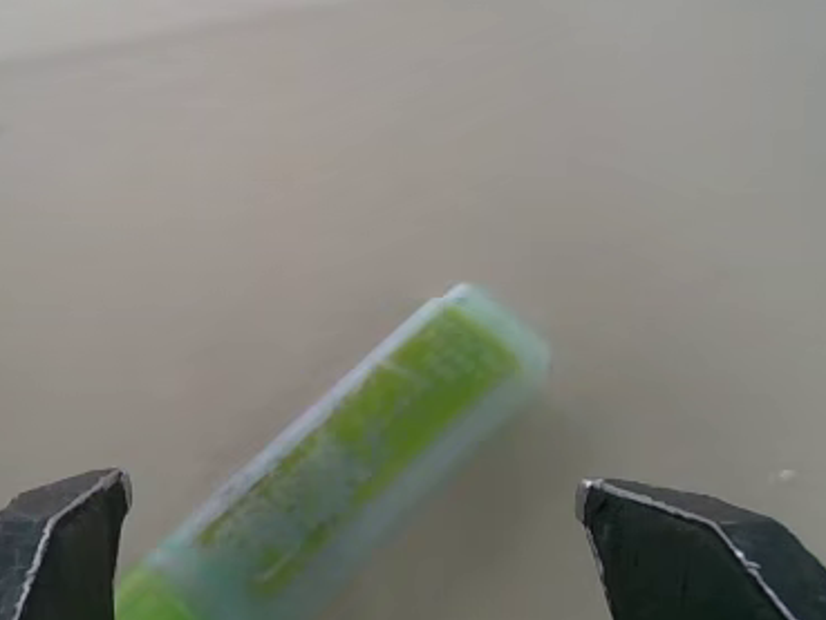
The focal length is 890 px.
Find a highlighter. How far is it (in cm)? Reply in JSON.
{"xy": [312, 529], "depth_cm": 13.6}
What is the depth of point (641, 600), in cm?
9.0
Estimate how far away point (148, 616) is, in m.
0.131
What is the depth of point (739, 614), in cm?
7.1
